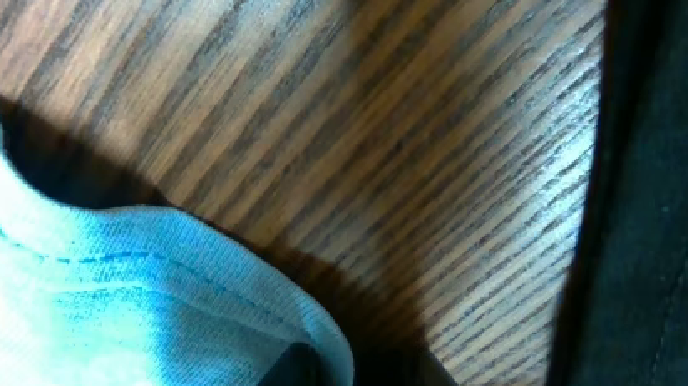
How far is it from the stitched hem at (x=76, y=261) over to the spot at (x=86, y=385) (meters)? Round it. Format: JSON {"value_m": 0.03}
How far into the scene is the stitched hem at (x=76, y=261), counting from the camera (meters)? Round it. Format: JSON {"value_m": 0.08}
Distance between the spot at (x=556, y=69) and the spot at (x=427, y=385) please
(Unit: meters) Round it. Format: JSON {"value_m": 0.05}
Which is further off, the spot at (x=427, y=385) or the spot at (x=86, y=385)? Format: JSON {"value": "spot at (x=86, y=385)"}
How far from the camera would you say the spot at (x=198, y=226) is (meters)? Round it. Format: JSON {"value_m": 0.08}
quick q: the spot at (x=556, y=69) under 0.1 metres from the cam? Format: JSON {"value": true}
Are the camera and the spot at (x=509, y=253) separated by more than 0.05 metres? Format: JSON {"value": true}
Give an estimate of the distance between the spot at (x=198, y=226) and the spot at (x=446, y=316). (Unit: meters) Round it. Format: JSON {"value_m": 0.04}
